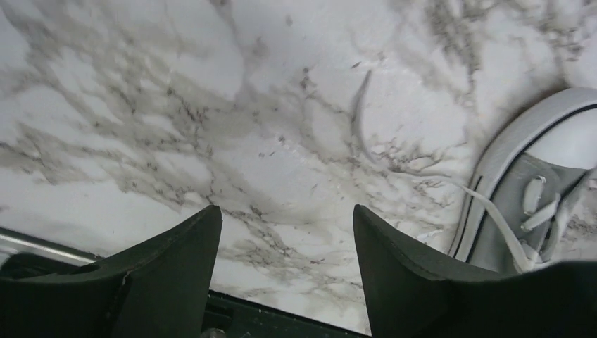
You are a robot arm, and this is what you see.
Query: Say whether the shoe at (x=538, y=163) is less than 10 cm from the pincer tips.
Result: no
